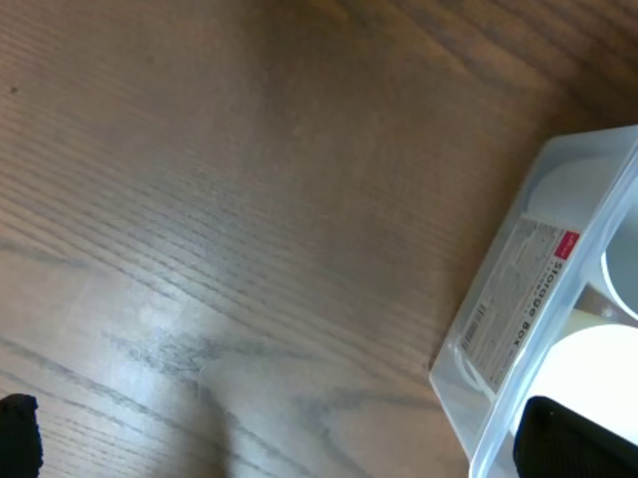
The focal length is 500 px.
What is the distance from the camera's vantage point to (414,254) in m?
0.297

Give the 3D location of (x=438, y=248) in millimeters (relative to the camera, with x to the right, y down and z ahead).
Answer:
(68, 5, 297)

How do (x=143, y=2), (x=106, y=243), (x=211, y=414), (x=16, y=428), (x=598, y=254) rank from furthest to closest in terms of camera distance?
(x=211, y=414) > (x=106, y=243) > (x=143, y=2) > (x=598, y=254) > (x=16, y=428)

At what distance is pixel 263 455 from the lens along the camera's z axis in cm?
31.2

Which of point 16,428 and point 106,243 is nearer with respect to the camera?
point 16,428

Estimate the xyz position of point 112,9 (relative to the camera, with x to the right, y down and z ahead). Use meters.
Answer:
(-0.107, -0.119, 0.251)

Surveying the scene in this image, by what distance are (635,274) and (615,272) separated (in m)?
0.016

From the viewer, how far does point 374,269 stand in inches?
11.64

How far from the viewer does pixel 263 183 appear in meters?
0.278

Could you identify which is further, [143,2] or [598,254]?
[143,2]

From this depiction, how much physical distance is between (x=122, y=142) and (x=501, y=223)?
219 millimetres

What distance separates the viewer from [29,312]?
27.7cm

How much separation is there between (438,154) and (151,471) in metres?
0.261

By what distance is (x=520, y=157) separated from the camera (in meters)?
0.292

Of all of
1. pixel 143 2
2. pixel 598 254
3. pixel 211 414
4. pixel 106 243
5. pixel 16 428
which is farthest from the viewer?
pixel 211 414

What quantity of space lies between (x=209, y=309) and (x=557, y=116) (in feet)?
0.735

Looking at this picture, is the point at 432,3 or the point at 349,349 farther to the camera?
the point at 349,349

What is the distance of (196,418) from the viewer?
11.90 inches

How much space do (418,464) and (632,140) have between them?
225 mm

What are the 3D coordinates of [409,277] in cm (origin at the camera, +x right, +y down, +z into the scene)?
(5.2, 2.3, 29.9)

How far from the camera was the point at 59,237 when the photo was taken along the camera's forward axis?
271mm

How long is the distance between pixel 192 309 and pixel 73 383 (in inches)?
3.48

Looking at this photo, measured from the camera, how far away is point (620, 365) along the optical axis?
22.4 cm
